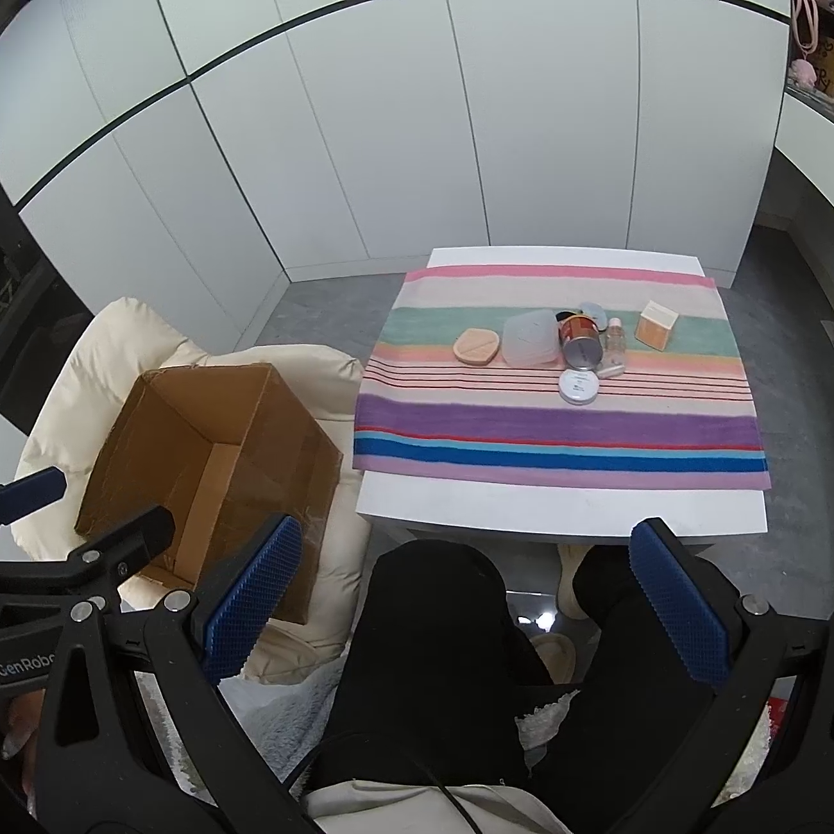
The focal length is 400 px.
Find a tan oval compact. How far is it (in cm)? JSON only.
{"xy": [476, 347], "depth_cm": 57.7}
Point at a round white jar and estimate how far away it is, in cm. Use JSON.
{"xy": [578, 387], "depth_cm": 51.6}
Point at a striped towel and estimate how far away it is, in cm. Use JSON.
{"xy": [558, 443], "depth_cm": 49.2}
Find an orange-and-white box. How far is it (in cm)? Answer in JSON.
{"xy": [655, 324], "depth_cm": 51.4}
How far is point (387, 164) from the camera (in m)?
1.040
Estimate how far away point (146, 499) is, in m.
0.471
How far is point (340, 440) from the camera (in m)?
0.596
